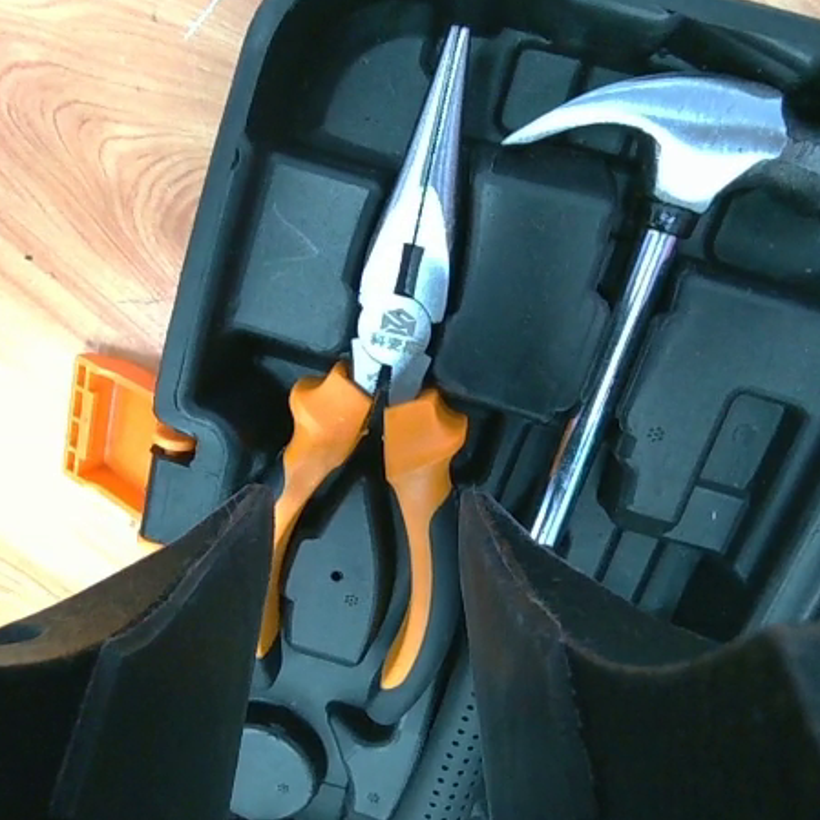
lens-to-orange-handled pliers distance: 14.6 centimeters.
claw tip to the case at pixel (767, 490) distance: 8.8 centimeters.
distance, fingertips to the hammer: 10.1 centimeters.
